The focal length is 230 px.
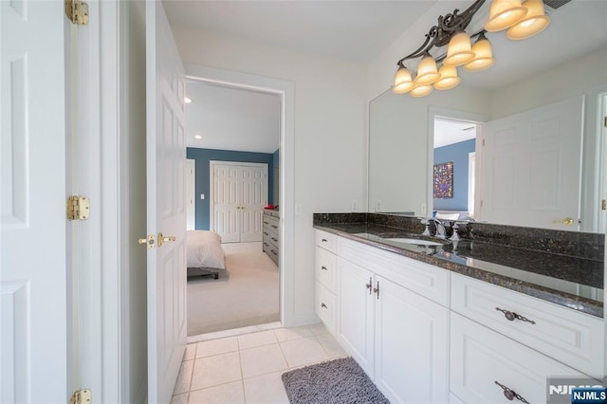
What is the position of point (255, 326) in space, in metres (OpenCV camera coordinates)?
(-0.43, 1.12, 2.05)

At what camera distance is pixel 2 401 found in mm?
799

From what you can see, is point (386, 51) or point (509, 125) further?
point (386, 51)

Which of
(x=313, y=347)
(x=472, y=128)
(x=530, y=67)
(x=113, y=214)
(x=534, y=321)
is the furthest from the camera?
(x=313, y=347)

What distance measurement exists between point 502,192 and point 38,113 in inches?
82.4

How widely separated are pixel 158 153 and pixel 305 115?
1332mm

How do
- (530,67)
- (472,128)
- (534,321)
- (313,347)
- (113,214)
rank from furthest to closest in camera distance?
(313,347) > (472,128) > (530,67) > (113,214) > (534,321)

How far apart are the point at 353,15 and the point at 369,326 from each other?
6.78ft

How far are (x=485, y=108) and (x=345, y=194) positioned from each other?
46.9 inches

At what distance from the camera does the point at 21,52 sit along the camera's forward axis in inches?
31.4

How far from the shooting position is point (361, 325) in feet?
4.65

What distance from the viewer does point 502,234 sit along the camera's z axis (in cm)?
124

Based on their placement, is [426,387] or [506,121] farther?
[506,121]

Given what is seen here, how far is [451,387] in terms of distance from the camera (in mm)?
882

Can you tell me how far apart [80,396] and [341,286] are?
1.39 m

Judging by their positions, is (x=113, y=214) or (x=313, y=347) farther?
(x=313, y=347)

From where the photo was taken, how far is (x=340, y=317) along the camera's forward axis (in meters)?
1.66

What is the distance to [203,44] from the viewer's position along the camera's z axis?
5.84ft

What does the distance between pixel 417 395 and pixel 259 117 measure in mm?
3655

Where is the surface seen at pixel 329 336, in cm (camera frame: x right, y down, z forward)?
(22, 113, 192)

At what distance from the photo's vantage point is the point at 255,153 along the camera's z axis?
6.32m

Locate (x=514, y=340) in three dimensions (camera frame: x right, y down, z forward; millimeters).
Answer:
(643, 423, 698)

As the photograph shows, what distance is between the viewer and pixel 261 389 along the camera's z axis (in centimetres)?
137
